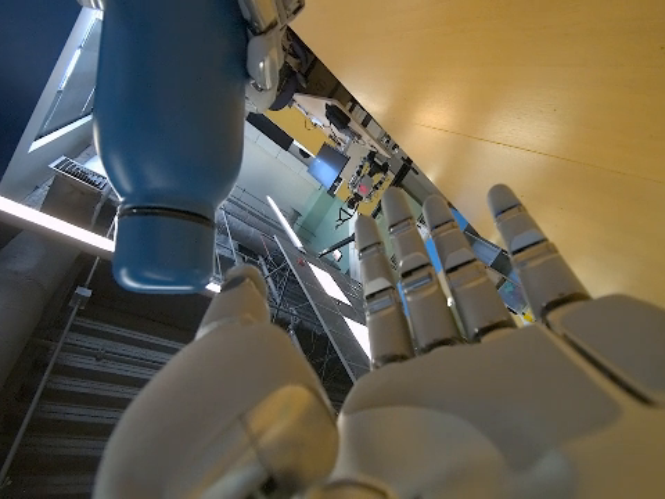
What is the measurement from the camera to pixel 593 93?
364 millimetres

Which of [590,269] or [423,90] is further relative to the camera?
[590,269]

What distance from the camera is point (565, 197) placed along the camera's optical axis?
617mm

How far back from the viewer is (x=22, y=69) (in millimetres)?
3660

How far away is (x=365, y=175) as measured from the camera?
14.798 feet

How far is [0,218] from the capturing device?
2.390 meters

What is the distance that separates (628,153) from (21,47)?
201.42 inches

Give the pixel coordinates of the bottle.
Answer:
(171,97)

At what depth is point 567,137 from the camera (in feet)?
1.528

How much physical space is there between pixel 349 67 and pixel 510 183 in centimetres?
53.7

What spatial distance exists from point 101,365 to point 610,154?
4.307 meters

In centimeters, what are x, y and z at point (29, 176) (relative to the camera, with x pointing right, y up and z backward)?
(-404.2, 88.2, -459.9)

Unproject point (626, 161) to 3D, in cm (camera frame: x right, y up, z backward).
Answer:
(42.3, 11.6, -41.0)

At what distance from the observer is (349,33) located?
2.391ft

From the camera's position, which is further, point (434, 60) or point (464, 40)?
point (434, 60)

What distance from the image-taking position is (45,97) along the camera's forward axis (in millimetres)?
3913

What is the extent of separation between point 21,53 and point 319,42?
171.13 inches

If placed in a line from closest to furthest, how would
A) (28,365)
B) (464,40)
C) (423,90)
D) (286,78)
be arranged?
(464,40), (423,90), (28,365), (286,78)
